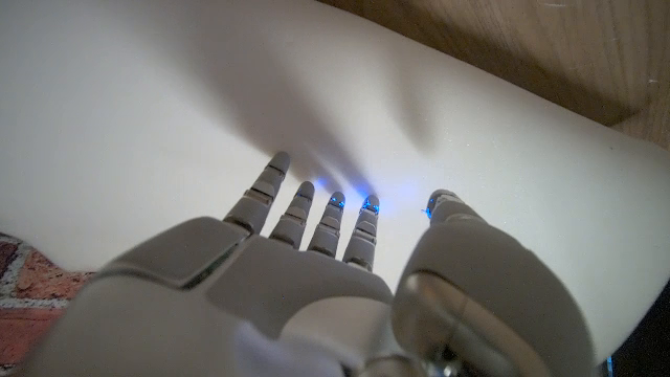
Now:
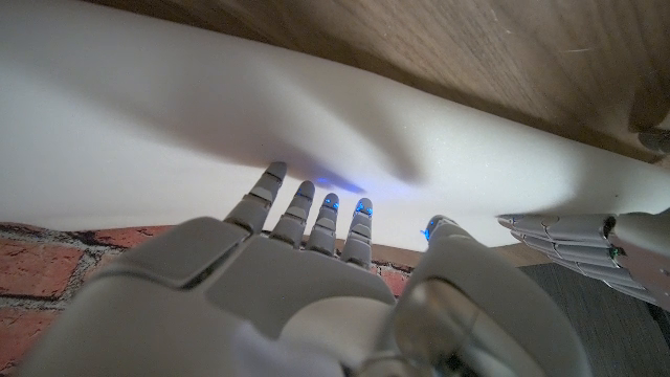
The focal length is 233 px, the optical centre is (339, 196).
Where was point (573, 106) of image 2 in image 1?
[540, 58]
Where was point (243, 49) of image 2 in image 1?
out of view
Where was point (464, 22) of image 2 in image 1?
out of view
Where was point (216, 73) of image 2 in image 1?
out of view
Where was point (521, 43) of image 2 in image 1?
out of view
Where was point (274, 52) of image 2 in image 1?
out of view
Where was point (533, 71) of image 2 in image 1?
[510, 16]
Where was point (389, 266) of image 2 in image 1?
hidden
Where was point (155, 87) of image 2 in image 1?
out of view
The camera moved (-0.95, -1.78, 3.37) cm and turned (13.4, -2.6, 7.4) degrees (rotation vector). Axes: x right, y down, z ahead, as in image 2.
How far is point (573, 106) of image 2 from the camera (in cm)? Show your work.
Same point in image 1: (540, 58)
Lens distortion: small, but non-square pixels can throw off triangulation
Depth by eye ≈ 17.0 cm
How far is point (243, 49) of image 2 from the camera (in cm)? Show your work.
Same point in image 1: out of view, so can't triangulate
Depth by eye ≈ 12.5 cm
